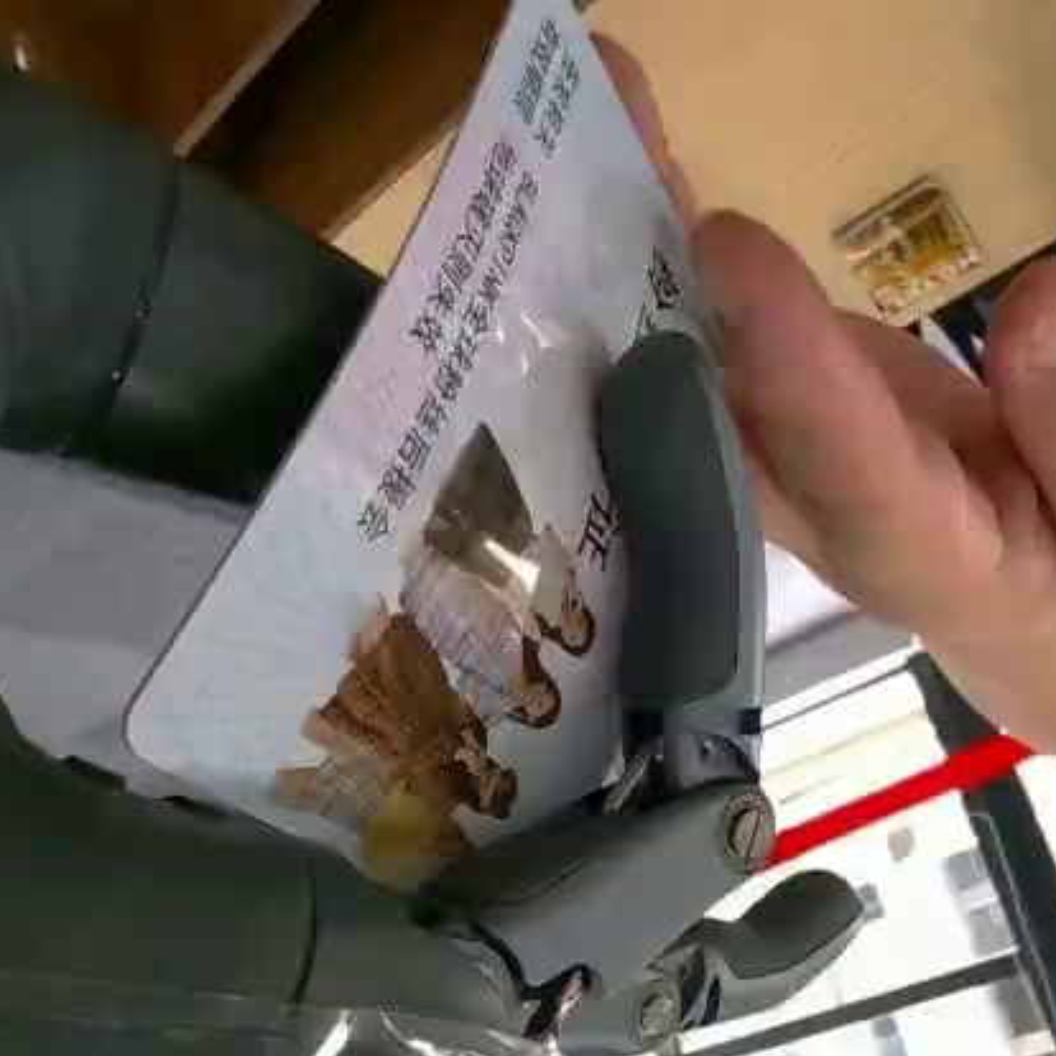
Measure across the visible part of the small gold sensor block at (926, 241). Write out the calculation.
Actual span ≈ 5.7 cm
Edges: (862, 282), (965, 217)
Apparent span = sqrt((965 - 862)^2 + (282 - 217)^2) = 122 px
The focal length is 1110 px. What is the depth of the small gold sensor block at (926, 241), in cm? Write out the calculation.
Distance from the camera = focal length * actual span / apparent span = 1110 * 5.7 / 122 = 51.9 cm
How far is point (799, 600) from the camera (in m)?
3.182
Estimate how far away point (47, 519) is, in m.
1.796
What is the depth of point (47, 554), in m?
1.891
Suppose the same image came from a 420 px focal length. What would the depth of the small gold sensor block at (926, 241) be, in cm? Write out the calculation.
Distance from the camera = focal length * actual span / apparent span = 420 * 5.7 / 122 = 19.6 cm
